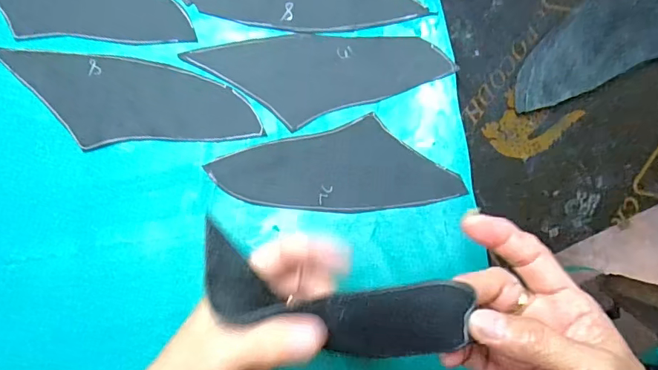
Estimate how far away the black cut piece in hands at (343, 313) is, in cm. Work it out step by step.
Opposite edges: (206, 269), (470, 338)
Real span ~ 14.6 cm
Span in pixels = sqrt((470 - 206)**2 + (338 - 269)**2) = 273 px
Focal length ~ 470 px
Distance from the camera = focal length * real span / span in pixels = 470 * 14.6 / 273 = 25.1 cm
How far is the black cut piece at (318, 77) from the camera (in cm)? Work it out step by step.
Opposite edges: (180, 55), (454, 69)
Real span ~ 21.3 cm
Span in pixels = sqrt((454 - 180)**2 + (69 - 55)**2) = 274 px
Distance from the camera = focal length * real span / span in pixels = 470 * 21.3 / 274 = 36.5 cm
